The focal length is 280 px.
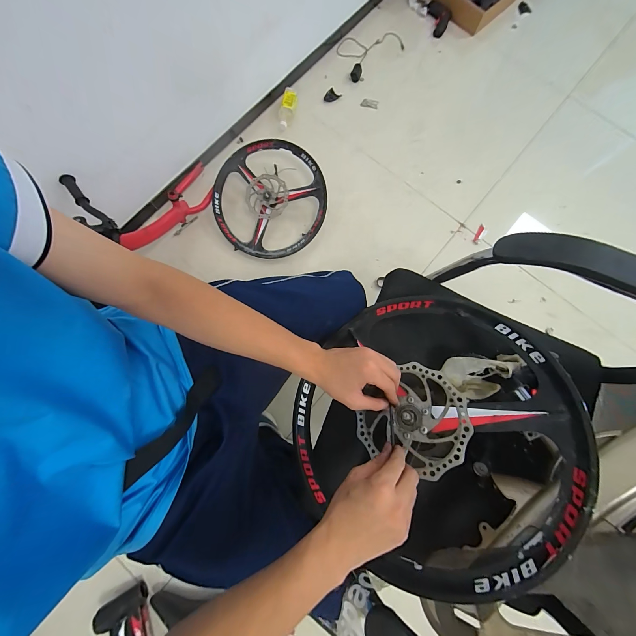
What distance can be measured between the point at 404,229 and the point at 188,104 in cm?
81.8

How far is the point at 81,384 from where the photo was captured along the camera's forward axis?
0.259 metres

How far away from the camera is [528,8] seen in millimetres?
1269

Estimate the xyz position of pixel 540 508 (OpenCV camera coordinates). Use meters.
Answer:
(0.290, 0.248, 0.361)

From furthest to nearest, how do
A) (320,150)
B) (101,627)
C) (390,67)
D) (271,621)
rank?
1. (390,67)
2. (320,150)
3. (101,627)
4. (271,621)

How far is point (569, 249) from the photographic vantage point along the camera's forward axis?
347mm

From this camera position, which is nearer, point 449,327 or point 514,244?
point 514,244

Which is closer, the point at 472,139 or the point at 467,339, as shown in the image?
the point at 467,339

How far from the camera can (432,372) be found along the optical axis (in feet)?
1.312

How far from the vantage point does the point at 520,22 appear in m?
1.265

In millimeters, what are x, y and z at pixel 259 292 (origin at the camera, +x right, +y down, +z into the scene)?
(-100, -43, 469)

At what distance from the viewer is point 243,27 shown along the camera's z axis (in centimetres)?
94.1

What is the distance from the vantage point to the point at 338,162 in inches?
43.46

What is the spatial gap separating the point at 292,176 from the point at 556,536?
1.194 metres

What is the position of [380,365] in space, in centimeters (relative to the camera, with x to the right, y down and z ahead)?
(8.2, 6.3, 36.2)

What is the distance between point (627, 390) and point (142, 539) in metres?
0.847

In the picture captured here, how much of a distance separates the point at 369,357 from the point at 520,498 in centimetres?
29.5

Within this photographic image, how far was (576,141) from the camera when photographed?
5.265ft

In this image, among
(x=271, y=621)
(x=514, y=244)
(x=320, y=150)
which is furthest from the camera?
(x=320, y=150)

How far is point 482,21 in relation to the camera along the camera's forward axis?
48.76 inches

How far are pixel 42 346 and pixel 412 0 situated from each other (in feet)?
6.484

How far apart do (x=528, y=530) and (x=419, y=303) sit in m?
0.341
